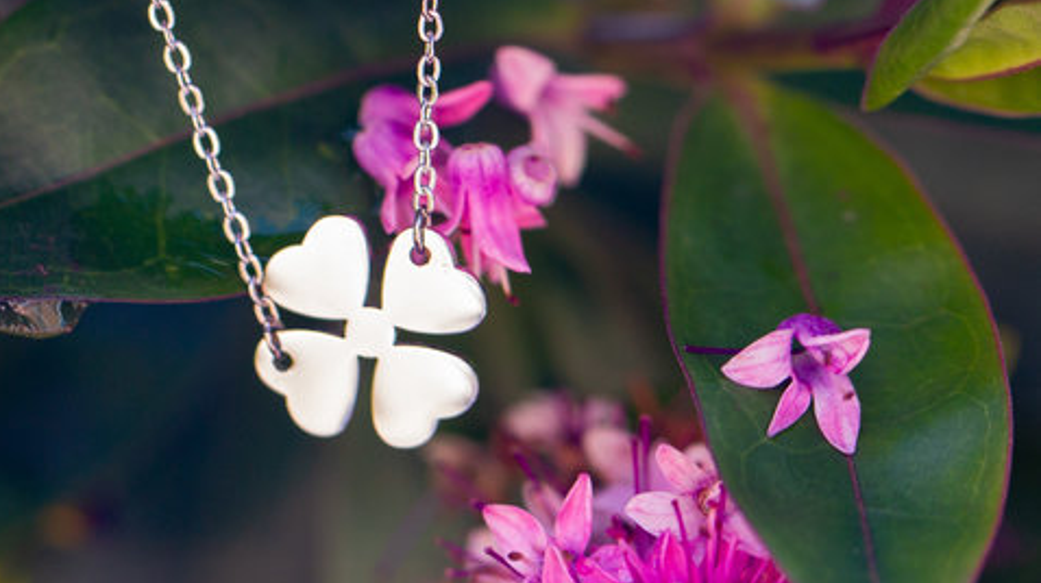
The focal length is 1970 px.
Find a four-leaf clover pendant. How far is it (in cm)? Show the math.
Location: (371, 333)
Edges: (290, 246), (449, 416)
Span in pixels = √((449 - 290)² + (416 - 246)²) = 233 px
True span ≈ 1.3 cm
Depth = focal length × true span / span in pixels = 1970 × 1.3 / 233 = 11.0 cm
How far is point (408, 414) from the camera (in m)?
0.114
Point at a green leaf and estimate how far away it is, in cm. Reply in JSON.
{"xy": [120, 142], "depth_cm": 11.5}
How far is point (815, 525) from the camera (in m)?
0.103
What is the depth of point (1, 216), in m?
0.109
